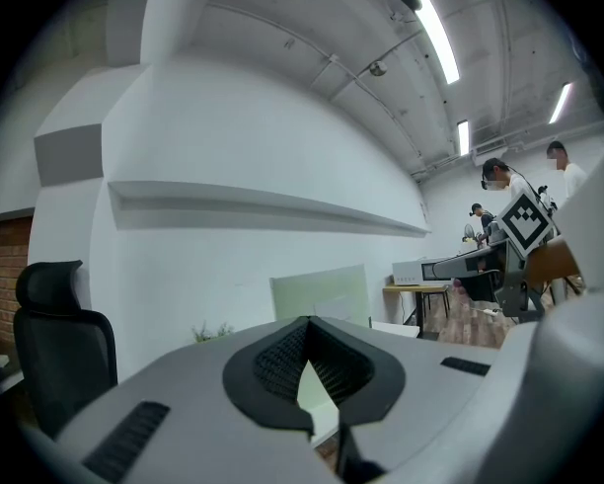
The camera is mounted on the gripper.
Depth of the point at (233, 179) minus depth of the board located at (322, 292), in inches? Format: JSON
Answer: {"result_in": 12.8}
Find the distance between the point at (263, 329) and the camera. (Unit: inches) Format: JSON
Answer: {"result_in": 3.6}
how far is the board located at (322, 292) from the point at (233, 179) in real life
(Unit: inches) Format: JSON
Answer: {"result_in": 24.6}
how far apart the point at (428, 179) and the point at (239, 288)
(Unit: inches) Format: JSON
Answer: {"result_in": 224.0}
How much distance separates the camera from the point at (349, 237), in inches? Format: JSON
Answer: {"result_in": 51.2}
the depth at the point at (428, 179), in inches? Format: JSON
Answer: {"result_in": 142.6}
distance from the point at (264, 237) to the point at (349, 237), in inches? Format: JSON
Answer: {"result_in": 31.2}
